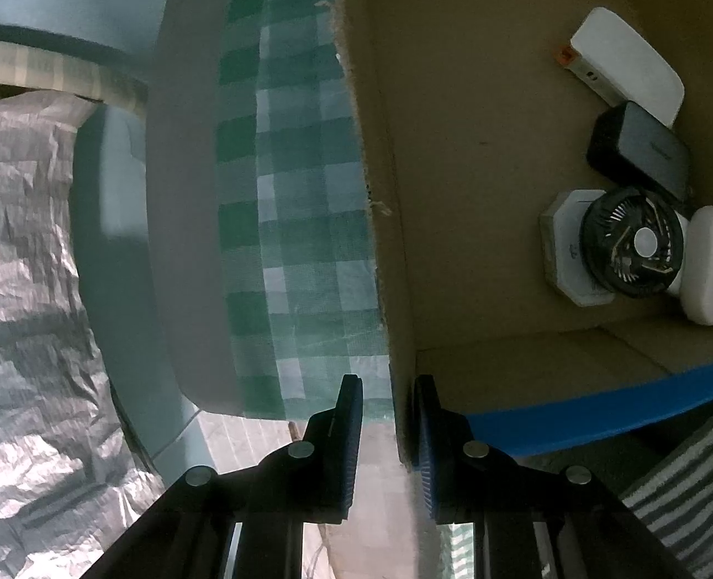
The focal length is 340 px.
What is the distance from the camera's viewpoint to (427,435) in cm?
8.6

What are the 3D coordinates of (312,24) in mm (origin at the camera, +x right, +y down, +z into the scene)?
(-35, -187, 185)

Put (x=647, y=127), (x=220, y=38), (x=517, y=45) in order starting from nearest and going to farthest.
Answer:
(x=647, y=127), (x=517, y=45), (x=220, y=38)

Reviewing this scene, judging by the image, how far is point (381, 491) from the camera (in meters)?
1.023

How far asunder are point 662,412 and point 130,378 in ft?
1.691

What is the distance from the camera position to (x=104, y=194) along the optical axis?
36.5 cm

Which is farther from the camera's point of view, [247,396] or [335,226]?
[247,396]

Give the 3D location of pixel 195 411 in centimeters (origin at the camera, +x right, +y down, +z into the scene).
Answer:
(-28.0, 20.6, 51.2)

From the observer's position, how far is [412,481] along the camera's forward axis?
100.8cm

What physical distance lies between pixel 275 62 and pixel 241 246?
13.3cm

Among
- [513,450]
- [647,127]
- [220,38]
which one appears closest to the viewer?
[513,450]

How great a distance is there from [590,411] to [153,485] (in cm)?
39.3

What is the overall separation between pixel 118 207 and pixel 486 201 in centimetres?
47.6

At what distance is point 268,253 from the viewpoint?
0.217 m

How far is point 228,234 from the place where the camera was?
0.721 feet

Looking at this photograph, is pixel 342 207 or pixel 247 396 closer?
pixel 342 207

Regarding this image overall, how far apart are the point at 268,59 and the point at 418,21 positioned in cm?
10.6

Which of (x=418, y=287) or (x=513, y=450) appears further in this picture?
(x=418, y=287)

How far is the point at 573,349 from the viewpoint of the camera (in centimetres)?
16.3

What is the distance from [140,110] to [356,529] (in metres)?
1.380

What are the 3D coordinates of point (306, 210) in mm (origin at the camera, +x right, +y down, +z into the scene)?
(-32, -49, 209)

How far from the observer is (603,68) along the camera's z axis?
5.48 inches

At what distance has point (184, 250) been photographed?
22.8 cm
